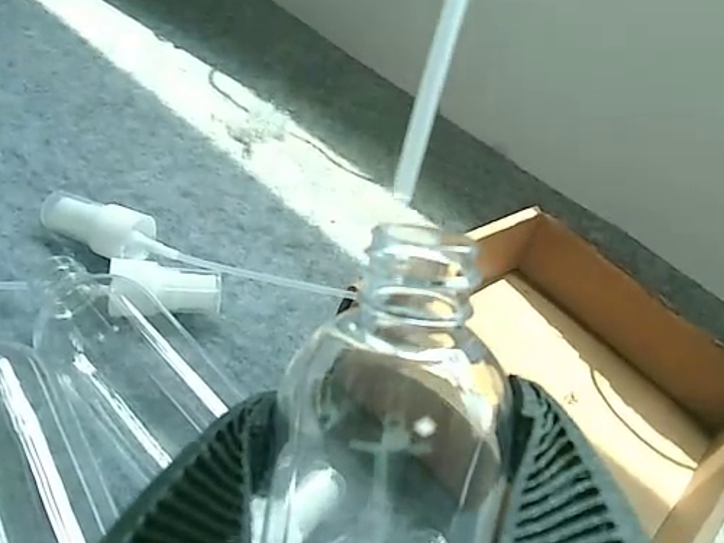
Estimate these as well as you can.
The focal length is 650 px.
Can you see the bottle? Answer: Yep
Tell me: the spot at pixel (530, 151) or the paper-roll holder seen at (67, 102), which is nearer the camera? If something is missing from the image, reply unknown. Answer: unknown
